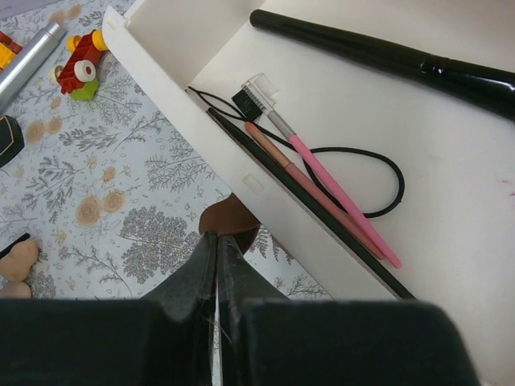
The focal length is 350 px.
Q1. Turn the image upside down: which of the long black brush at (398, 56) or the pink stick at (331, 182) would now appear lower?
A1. the long black brush

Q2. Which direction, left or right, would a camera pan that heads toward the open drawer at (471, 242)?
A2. right

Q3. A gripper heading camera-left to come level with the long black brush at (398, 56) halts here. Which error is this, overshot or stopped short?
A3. overshot

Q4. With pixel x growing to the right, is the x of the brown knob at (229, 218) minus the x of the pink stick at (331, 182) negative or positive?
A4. negative

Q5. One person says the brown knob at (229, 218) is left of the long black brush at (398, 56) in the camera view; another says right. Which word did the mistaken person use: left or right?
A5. right

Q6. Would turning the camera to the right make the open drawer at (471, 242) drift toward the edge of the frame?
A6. no

